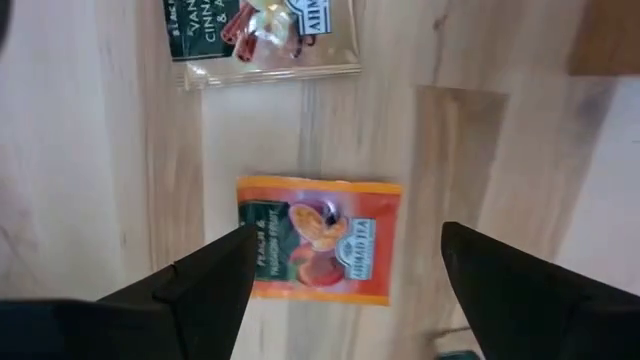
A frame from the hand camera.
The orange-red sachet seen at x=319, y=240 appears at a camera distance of 6.2 in.
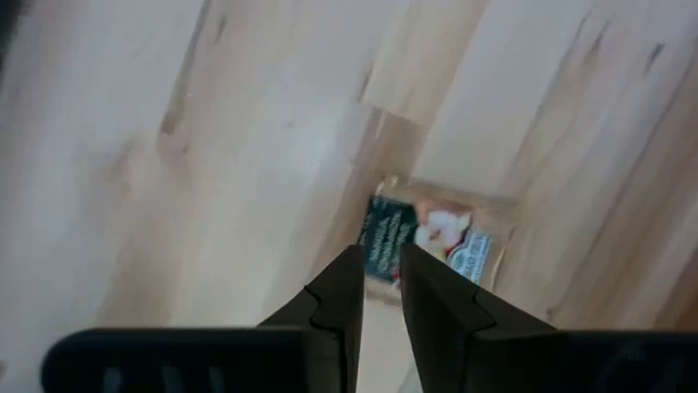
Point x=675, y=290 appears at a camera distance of 6.8 in.
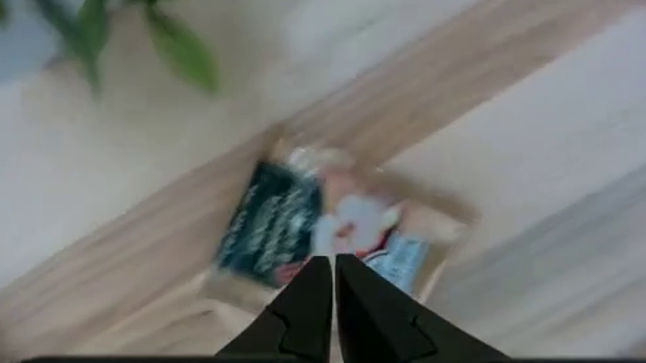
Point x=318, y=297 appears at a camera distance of 3.1 in.
